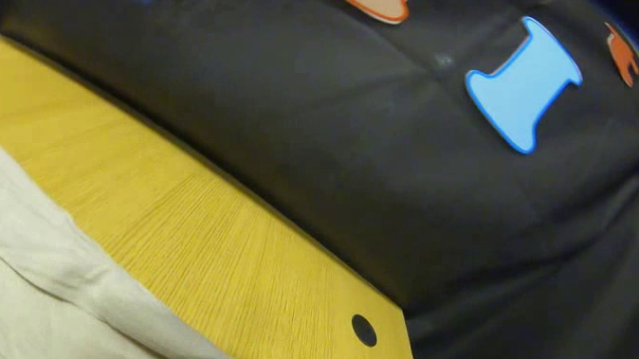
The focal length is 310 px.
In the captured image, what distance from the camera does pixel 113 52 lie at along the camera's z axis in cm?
34.0

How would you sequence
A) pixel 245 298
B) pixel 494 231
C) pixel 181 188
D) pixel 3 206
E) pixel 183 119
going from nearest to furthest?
1. pixel 3 206
2. pixel 245 298
3. pixel 181 188
4. pixel 183 119
5. pixel 494 231

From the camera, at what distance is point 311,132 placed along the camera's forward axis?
0.389 m

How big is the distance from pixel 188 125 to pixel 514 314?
80.4 centimetres

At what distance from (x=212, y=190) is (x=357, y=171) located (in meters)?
0.192

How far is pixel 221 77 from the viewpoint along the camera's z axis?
1.183 feet

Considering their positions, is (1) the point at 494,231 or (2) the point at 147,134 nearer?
(2) the point at 147,134

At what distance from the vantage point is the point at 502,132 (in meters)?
0.388

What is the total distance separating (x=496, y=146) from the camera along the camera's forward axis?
397mm

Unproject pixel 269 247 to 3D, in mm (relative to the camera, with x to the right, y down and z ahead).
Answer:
(-59, 93, 351)

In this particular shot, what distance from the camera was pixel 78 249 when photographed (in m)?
0.141

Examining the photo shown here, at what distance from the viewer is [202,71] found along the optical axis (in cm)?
35.7

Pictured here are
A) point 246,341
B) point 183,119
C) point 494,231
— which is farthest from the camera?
point 494,231

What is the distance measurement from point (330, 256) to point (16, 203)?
41.9 cm

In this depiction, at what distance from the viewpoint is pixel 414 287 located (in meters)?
0.506

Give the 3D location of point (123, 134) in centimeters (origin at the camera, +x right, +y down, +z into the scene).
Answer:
(-23.3, -7.7, 31.7)

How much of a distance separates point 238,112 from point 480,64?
33.8cm

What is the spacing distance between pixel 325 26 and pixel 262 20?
7.8cm

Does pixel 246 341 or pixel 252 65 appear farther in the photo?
pixel 252 65

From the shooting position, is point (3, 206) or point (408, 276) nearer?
point (3, 206)

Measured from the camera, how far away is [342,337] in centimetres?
30.6

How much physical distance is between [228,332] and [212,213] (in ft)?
0.526

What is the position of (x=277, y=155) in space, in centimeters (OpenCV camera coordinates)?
(-5.5, -3.7, 40.5)
